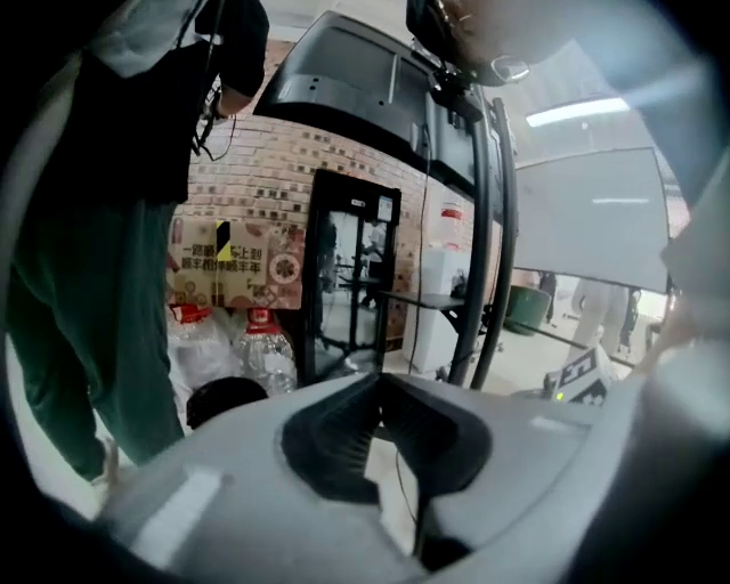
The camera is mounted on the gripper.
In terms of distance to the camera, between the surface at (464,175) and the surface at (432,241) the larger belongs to the surface at (432,241).
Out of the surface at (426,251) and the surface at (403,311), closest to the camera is the surface at (426,251).
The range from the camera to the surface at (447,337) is 106 cm.
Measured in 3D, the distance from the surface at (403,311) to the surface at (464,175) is 102 cm.
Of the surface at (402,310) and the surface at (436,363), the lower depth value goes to the surface at (436,363).
